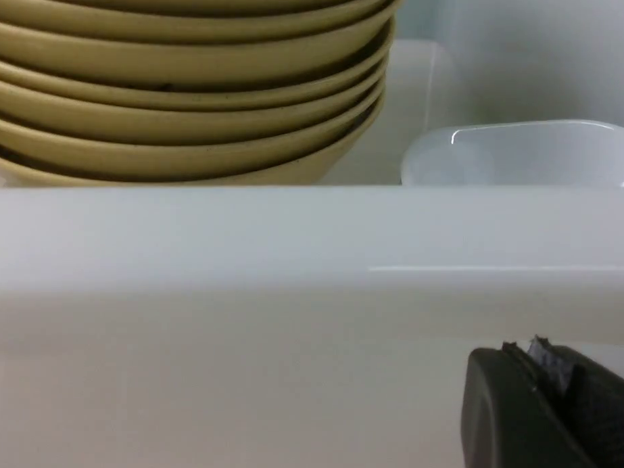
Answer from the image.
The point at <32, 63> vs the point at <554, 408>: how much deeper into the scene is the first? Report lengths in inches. 4.2 inches.
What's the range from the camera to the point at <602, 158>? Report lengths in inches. 10.4 inches.
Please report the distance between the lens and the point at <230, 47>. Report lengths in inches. 7.8 inches.
